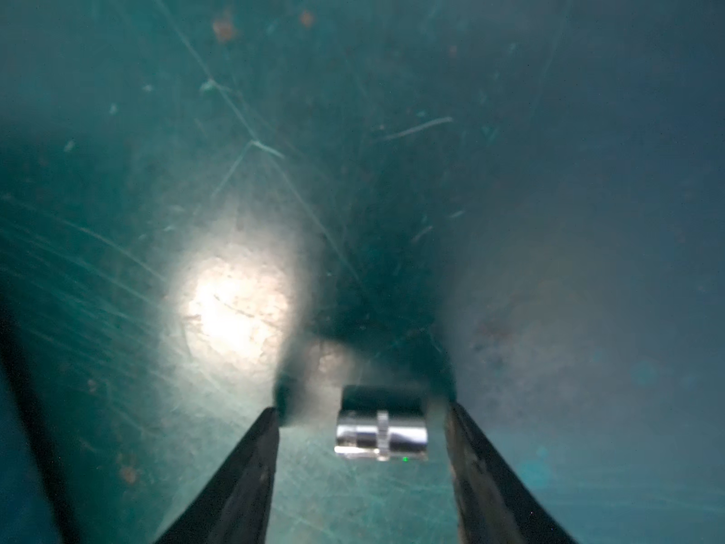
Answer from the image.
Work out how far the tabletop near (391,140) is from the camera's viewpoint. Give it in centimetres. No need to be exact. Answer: 7
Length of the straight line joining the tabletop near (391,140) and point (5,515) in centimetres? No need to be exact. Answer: 15
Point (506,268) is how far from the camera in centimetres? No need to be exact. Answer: 8
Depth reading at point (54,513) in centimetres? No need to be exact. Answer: 11
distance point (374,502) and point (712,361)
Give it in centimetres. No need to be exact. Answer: 11
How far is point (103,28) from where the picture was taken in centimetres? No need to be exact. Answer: 6
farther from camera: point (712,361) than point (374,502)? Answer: no
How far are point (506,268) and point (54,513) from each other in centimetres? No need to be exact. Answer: 18
